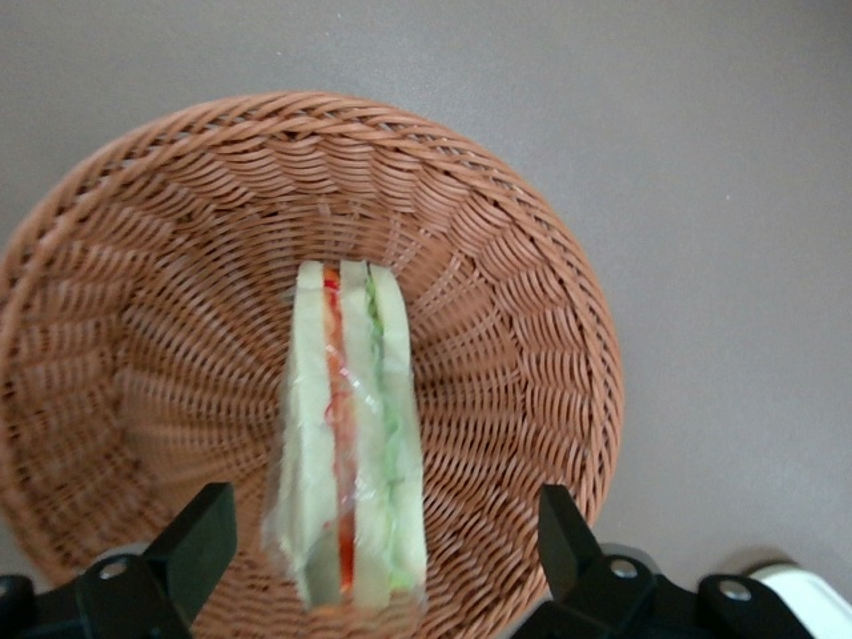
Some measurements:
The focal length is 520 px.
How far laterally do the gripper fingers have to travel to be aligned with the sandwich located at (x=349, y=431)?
Left by 1.8 centimeters
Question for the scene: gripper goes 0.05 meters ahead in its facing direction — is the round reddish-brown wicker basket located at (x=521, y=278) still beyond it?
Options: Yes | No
Yes
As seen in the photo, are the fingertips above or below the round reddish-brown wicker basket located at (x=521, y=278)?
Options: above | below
below
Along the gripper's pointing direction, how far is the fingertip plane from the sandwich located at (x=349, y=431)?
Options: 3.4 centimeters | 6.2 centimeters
3.4 centimeters
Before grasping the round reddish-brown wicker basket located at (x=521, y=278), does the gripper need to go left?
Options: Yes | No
No
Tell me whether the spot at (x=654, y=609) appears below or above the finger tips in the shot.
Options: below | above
below
